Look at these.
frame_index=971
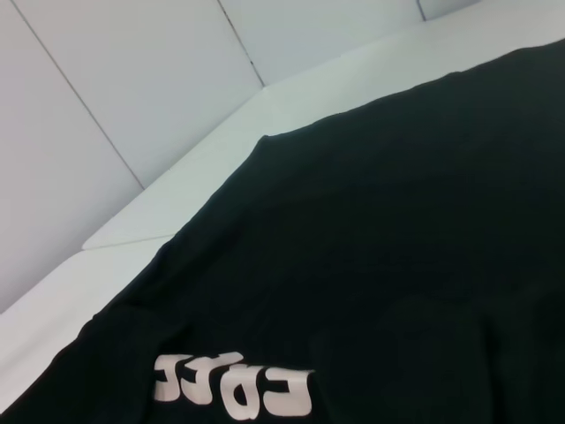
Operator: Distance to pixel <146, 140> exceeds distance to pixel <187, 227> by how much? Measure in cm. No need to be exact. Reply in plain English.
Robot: Along the depth axis, pixel <146, 140> lies beyond pixel <187, 227> by 36 cm.
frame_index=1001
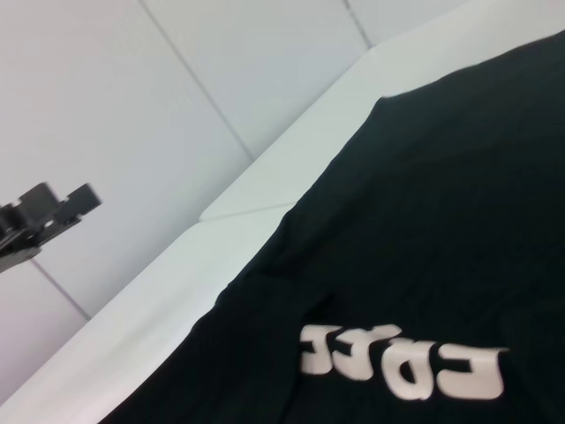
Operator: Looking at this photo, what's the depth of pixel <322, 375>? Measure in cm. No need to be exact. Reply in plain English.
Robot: From where the picture was taken, pixel <322, 375> is about 33 cm away.
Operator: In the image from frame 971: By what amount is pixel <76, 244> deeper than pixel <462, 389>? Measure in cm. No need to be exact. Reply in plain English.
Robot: The front-to-back separation from pixel <462, 389> back to pixel <76, 244> is 65 cm.
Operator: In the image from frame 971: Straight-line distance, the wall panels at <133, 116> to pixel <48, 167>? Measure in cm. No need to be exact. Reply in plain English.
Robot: The 3D distance between the wall panels at <133, 116> and pixel <48, 167> comes to 19 cm.
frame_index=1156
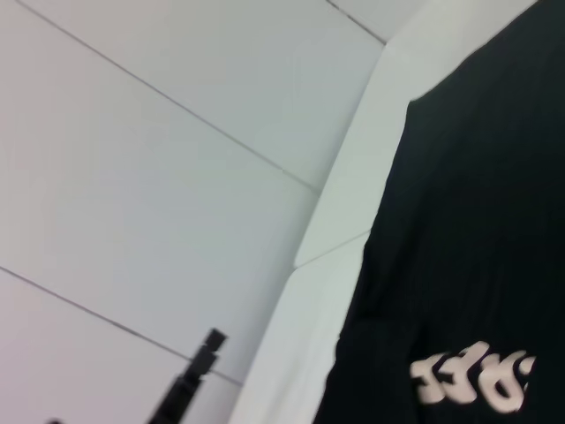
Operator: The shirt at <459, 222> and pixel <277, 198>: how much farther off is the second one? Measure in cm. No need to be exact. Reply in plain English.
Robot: The range offset of pixel <277, 198> beyond the shirt at <459, 222> is 51 cm.
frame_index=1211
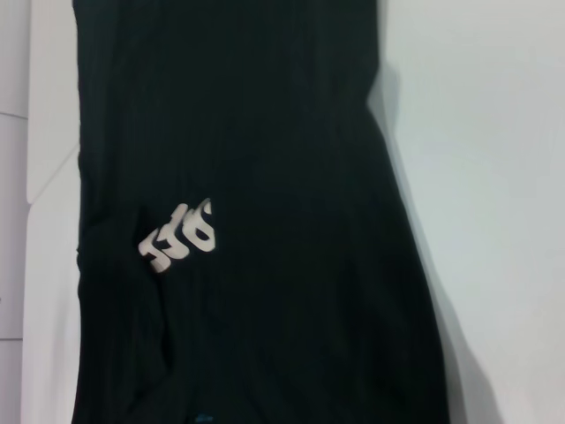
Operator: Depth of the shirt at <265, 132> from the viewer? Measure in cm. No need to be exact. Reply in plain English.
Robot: The estimated depth of the shirt at <265, 132> from the camera is 36 cm.
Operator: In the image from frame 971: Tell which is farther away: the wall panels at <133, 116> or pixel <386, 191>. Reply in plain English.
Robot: Depth comparison of the wall panels at <133, 116> and pixel <386, 191>: the farther is the wall panels at <133, 116>.
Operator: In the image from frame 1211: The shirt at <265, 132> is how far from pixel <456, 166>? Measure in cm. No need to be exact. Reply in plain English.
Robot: Straight-line distance, pixel <456, 166> to the shirt at <265, 132>: 14 cm.
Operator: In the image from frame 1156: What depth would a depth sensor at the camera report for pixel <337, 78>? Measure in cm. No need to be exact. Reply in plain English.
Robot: Measured from the camera, pixel <337, 78> is 114 cm away.
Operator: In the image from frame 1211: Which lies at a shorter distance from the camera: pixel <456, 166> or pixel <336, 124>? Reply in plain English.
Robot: Looking at pixel <456, 166> and pixel <336, 124>, what sits nearer the lens is pixel <456, 166>.
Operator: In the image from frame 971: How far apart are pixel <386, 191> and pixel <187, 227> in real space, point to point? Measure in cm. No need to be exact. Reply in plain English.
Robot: Going straight from pixel <386, 191> to pixel <187, 227> covers 28 cm.
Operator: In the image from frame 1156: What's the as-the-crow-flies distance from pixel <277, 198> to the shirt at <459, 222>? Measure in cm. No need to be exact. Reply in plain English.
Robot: From pixel <277, 198> to the shirt at <459, 222> it is 54 cm.
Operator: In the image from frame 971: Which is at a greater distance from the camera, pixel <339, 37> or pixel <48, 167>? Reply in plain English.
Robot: Of pixel <339, 37> and pixel <48, 167>, the more remote from the camera is pixel <339, 37>.
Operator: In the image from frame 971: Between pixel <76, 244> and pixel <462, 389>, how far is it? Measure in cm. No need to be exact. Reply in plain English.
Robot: The segment joining pixel <462, 389> and pixel <76, 244> has a length of 79 cm.
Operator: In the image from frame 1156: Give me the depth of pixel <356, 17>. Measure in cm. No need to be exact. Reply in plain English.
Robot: Pixel <356, 17> appears at a camera distance of 116 cm.
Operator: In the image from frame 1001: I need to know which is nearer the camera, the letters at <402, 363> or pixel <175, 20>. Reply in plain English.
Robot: When the letters at <402, 363> and pixel <175, 20> are compared by distance to the camera, the closer is the letters at <402, 363>.
